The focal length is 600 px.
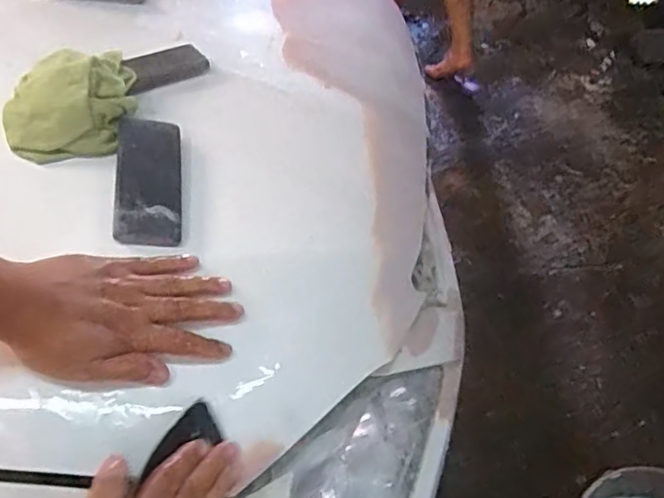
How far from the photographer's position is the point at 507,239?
208.1cm

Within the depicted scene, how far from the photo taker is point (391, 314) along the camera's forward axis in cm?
66.5

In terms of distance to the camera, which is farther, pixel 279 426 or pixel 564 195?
pixel 564 195

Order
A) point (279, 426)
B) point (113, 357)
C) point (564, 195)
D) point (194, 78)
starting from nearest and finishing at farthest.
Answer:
1. point (113, 357)
2. point (279, 426)
3. point (194, 78)
4. point (564, 195)

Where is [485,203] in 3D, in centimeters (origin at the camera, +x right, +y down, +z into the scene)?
(56.9, -17.0, 222.6)

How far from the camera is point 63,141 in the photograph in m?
0.555

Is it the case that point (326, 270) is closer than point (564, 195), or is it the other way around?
point (326, 270)

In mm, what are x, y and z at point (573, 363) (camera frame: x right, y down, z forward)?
(709, 335, 1765)

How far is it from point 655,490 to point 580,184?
5.409 ft

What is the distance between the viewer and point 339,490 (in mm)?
552

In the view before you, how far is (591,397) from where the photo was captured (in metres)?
1.710

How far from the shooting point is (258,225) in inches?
23.67

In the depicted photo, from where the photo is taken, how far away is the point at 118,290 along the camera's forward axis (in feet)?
1.543

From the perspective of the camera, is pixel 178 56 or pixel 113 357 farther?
pixel 178 56

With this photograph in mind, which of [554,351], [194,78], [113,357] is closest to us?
[113,357]

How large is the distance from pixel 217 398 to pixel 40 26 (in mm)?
472

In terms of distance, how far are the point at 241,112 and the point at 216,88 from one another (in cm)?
4.3

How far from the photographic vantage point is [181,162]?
57.9 cm

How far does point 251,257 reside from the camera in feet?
1.878

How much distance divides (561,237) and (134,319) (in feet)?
6.071

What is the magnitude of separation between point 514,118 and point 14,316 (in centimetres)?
246.0

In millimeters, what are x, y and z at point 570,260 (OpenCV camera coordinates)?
(784, 39, 1982)

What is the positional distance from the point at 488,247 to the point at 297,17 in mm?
1376
